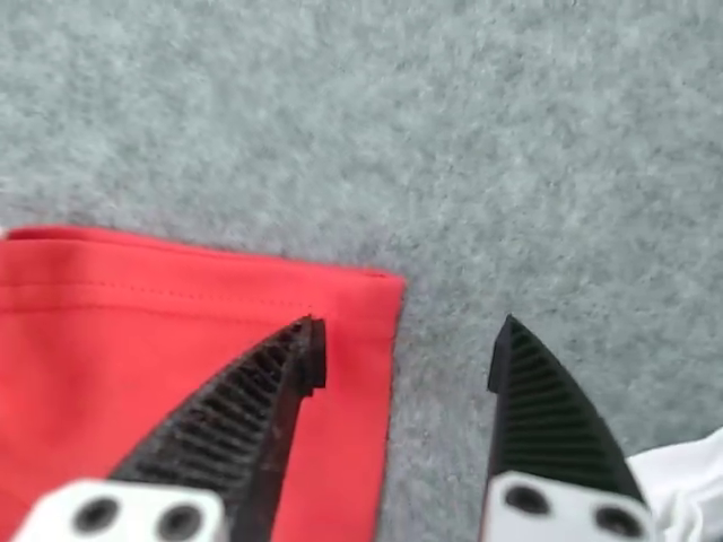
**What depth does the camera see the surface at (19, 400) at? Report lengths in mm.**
Around 133 mm.

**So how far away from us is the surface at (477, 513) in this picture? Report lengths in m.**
0.151 m or so.

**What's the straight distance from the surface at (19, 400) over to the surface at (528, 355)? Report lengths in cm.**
Close to 12.7 cm.

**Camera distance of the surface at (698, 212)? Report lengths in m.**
Depth: 0.142 m.

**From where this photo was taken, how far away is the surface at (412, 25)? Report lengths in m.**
Roughly 0.130 m from the viewpoint.

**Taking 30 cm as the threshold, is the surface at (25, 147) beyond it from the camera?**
no

